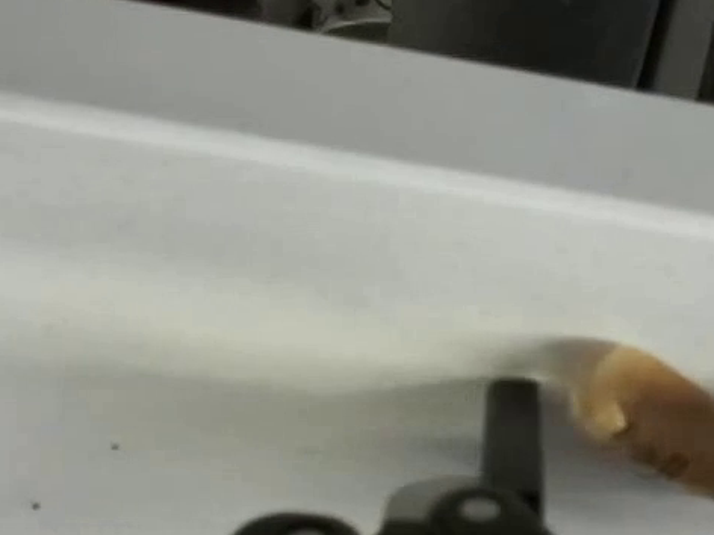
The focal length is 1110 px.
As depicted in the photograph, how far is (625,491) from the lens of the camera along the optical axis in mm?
170

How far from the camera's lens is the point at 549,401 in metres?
0.162

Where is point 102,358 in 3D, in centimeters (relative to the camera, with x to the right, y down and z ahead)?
(-3.6, 1.4, 16.7)

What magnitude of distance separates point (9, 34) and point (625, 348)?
0.314ft

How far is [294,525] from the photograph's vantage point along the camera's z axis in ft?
0.383

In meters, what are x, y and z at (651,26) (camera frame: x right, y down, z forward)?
(0.121, -0.099, 0.450)

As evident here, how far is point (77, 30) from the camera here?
0.544ft

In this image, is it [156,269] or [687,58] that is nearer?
[156,269]

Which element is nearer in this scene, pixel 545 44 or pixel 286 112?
pixel 286 112

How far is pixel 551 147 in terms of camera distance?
155mm

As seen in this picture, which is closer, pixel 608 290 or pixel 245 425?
pixel 608 290

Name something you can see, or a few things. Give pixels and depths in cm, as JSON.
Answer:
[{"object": "off-white countertop", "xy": [31, 236], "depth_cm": 15.7}]

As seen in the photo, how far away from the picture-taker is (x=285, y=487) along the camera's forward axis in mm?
177

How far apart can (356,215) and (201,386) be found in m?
0.038

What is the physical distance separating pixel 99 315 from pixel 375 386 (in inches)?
1.58

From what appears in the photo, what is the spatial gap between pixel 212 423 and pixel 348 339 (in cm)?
2.7

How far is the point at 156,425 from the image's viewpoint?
0.173m

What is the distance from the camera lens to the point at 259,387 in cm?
16.6
